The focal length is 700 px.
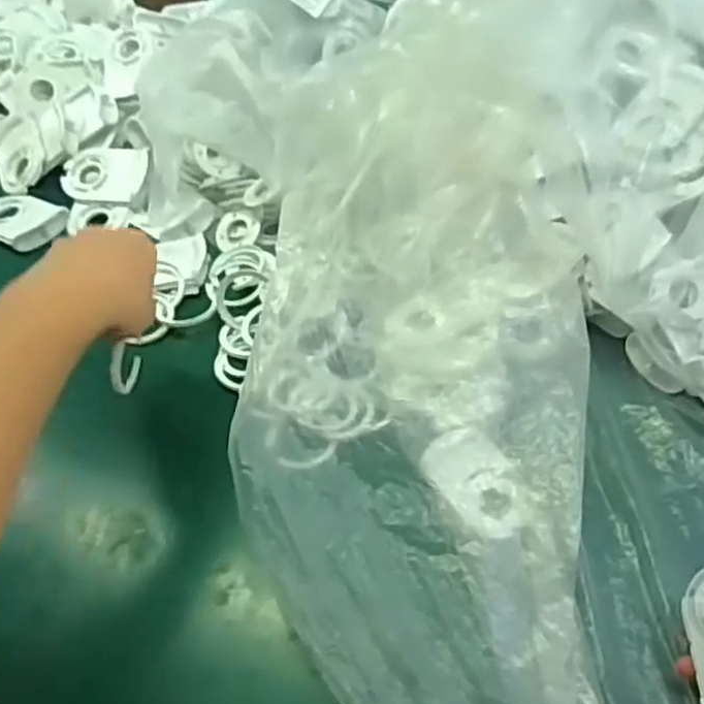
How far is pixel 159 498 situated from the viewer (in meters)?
0.56

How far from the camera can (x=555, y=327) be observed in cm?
51.8

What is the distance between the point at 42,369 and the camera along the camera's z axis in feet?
1.25

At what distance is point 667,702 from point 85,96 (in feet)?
2.46

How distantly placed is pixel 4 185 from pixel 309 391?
0.42 meters

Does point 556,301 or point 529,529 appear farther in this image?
point 556,301

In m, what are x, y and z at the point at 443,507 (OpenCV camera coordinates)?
(0.061, 0.104, 0.448)

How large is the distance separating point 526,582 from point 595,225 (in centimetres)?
28.3

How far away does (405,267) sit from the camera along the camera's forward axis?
533 millimetres

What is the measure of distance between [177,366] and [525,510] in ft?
0.96

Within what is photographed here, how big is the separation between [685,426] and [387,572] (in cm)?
25.1

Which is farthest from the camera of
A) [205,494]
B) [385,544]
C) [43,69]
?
[43,69]

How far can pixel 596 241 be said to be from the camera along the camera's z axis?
54.1 centimetres

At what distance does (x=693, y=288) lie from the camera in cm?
52.7

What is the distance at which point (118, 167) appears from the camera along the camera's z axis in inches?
29.34

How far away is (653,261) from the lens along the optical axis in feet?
1.74

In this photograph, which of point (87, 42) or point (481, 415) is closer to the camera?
point (481, 415)

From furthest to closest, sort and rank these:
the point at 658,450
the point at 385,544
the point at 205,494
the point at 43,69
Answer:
the point at 43,69 > the point at 205,494 > the point at 658,450 > the point at 385,544

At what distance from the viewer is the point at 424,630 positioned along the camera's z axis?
40.4cm

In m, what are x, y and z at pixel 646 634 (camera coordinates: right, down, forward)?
(0.185, 0.177, 0.401)

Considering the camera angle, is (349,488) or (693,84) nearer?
(349,488)

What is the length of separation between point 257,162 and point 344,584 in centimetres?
39.7

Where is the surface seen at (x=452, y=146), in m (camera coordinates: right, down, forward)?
(0.081, -0.153, 0.557)
